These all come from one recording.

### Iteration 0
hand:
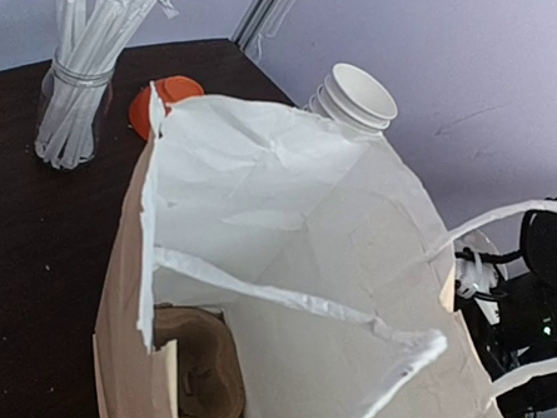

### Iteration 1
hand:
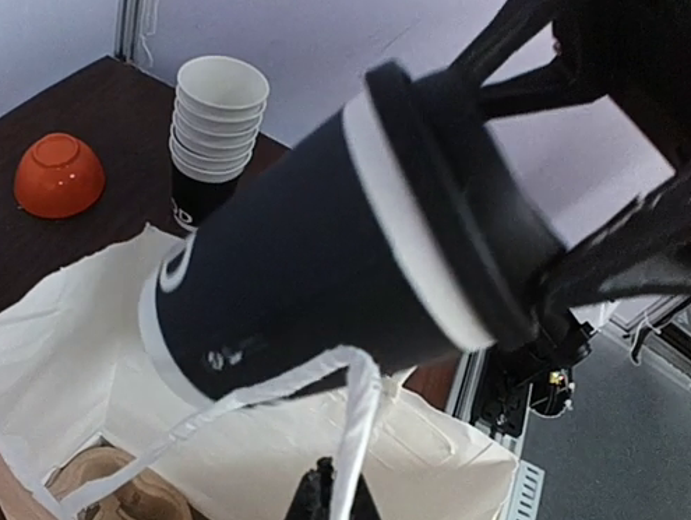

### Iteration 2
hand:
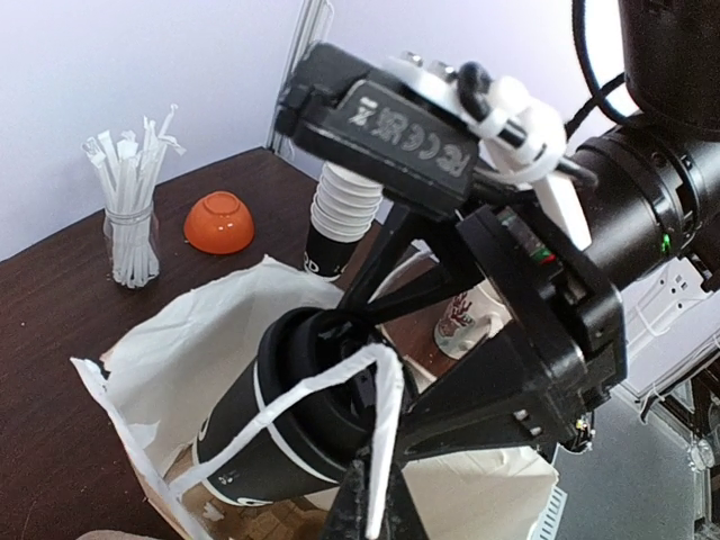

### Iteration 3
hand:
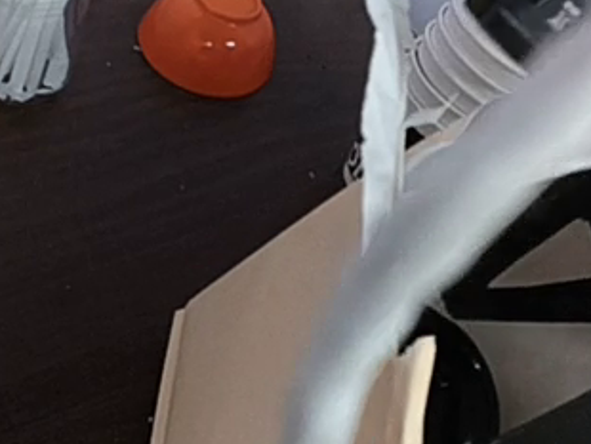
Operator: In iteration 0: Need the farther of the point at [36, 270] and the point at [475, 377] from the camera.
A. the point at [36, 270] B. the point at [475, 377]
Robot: A
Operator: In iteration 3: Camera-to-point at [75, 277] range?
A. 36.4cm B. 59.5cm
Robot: A
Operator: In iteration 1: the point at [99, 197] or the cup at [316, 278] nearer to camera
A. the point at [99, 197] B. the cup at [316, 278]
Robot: B
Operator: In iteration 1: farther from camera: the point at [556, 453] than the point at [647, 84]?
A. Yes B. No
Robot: A
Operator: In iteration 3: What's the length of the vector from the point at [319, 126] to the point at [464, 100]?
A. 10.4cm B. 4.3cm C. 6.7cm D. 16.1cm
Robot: D
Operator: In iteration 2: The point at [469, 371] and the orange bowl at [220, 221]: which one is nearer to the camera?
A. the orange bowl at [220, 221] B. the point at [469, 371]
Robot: B
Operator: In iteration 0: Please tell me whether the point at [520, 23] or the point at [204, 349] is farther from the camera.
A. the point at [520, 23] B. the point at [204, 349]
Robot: A
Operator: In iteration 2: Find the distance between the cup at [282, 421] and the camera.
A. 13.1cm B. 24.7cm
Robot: A
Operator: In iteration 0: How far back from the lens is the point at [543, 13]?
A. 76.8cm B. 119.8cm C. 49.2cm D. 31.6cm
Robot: C
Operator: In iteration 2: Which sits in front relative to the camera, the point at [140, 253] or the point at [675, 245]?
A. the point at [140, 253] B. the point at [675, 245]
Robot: B
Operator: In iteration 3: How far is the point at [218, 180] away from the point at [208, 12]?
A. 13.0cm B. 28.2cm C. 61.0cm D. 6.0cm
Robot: A
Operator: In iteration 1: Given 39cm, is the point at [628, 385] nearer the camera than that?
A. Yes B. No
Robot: B
